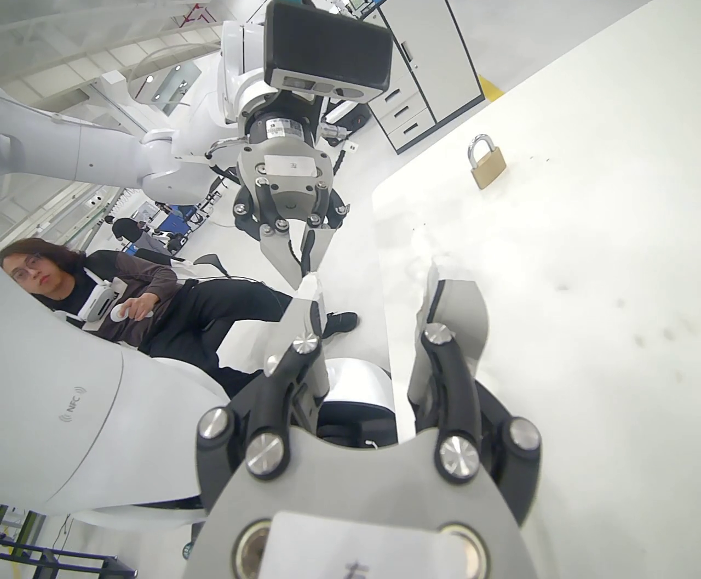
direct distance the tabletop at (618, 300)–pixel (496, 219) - 5.8 inches
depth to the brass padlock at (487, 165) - 13.1 inches
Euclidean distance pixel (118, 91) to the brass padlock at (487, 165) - 249.1 inches
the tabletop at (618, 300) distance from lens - 7.3 inches
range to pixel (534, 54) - 72.7 inches
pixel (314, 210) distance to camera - 8.0 inches
